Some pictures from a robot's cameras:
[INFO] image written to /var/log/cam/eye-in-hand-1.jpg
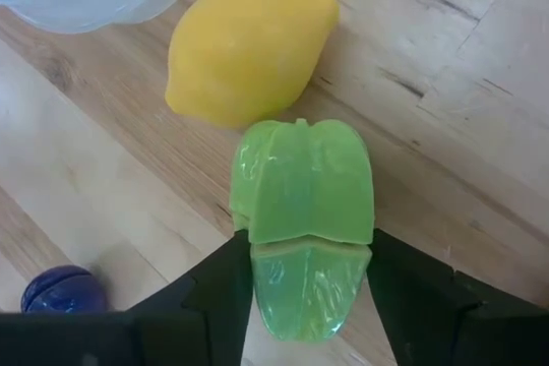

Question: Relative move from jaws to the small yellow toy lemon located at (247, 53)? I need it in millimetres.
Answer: 20 millimeters left, 58 millimeters up, 6 millimeters forward

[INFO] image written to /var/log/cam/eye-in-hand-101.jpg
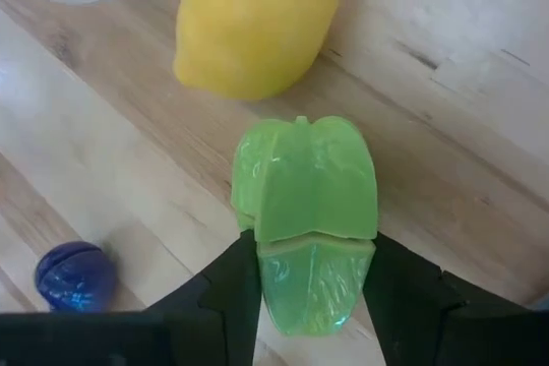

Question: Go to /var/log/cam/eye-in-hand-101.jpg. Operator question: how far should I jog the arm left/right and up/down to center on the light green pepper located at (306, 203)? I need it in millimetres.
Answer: 3 millimeters left, 20 millimeters up

